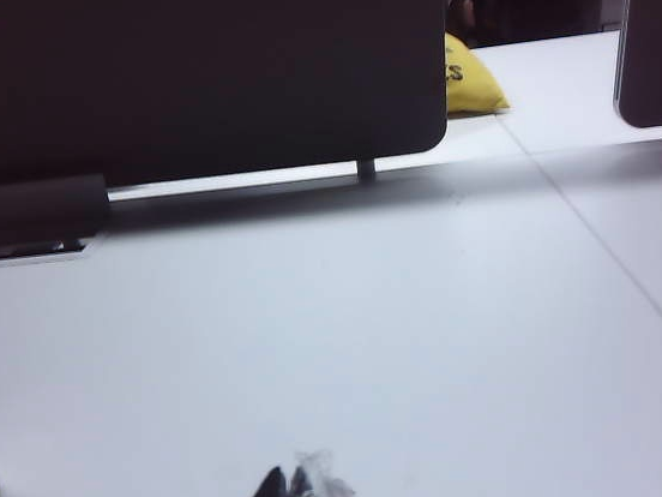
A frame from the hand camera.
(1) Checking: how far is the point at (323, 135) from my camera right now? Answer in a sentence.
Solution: That's 64.5 centimetres.
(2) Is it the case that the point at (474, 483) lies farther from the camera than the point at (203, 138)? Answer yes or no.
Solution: No
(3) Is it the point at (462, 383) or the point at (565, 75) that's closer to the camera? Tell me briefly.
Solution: Looks like the point at (462, 383).
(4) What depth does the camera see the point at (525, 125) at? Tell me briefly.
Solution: Depth: 78.8 centimetres.
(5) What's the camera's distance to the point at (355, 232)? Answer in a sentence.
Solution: The point at (355, 232) sits about 55.9 centimetres away.
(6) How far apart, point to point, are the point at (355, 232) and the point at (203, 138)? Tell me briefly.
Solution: About 22.9 centimetres apart.
